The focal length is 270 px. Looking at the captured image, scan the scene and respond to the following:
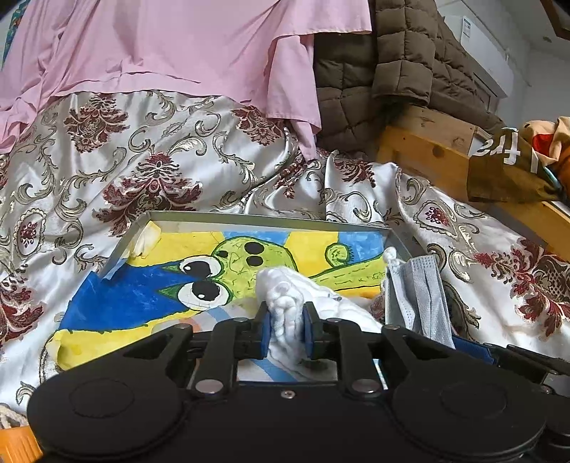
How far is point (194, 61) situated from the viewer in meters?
0.649

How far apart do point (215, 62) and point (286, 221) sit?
0.679 metres

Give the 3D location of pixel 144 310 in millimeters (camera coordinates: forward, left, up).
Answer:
(239, 147, -66)

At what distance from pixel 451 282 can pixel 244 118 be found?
1.573ft

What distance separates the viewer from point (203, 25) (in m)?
0.606

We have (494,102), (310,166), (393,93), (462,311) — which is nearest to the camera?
(462,311)

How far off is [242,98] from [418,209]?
0.631 meters

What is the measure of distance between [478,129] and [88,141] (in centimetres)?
77.0

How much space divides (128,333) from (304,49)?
2.257ft

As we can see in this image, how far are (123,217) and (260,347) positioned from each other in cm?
33.9

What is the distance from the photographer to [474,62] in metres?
0.969

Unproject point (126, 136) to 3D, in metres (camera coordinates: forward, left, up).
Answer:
(0.406, 0.307, 0.206)

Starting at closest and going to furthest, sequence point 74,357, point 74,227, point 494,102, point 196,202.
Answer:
point 74,357 < point 74,227 < point 196,202 < point 494,102

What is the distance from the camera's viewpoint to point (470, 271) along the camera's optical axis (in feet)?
0.866

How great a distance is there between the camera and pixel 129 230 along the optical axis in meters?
0.294

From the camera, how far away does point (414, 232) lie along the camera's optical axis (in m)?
0.335

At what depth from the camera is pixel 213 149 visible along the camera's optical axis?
1.474 ft

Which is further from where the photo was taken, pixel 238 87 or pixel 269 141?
pixel 238 87

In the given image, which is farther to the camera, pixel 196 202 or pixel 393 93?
pixel 393 93

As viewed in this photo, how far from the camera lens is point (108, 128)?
394 mm

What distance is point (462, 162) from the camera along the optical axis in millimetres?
410

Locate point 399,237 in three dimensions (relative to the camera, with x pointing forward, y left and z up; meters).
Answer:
(0.364, -0.161, 0.013)

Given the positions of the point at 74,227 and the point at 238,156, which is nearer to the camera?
the point at 74,227
